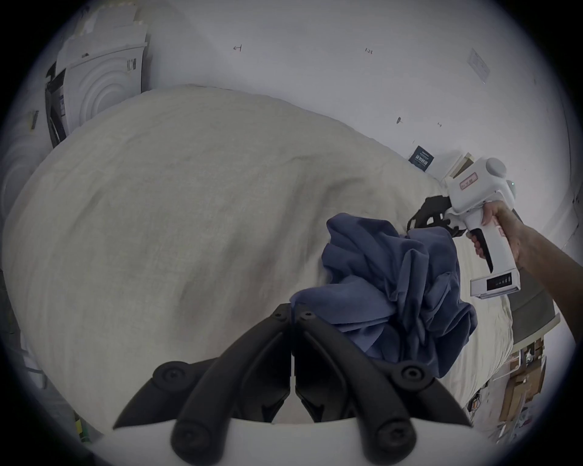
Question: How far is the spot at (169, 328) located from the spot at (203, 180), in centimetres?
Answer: 19.0 cm.

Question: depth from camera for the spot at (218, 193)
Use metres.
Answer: 0.211 m.

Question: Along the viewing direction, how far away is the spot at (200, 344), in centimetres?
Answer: 11.2 cm.

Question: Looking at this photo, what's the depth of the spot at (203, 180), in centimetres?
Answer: 21.7 cm.

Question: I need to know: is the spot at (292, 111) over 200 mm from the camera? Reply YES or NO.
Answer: YES.

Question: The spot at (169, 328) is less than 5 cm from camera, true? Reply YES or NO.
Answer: NO.

